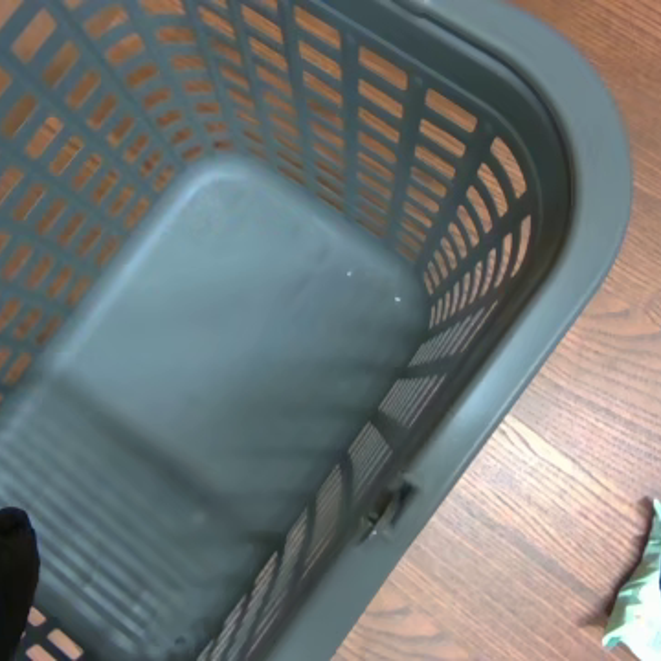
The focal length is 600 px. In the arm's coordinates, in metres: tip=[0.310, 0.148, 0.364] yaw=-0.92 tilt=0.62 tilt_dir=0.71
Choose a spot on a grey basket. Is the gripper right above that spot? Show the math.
Grey basket: pixel (265, 201)
Spot straight below the gripper: (358, 453)
Gap right in the picture: about -0.074 m
Gap up in the picture: about 0.196 m
Picture right, in the arm's axes = (cos(yaw), sin(yaw)) = (cos(-0.92), sin(-0.92)) = (0.606, -0.796)
Picture up, in the arm's axes = (-sin(yaw), cos(yaw)) = (0.796, 0.606)
Move = gap right * picture right + gap up * picture up = -0.074 * (0.606, -0.796) + 0.196 * (0.796, 0.606) = (0.111, 0.178) m
Goal = tip + move = (0.310, 0.148) + (0.111, 0.178) = (0.421, 0.326) m
Distance to move = sqrt(0.111^2 + 0.178^2) = 0.210 m
Lined up (within 0.02 m)? 0.210 >= 0.02, so no
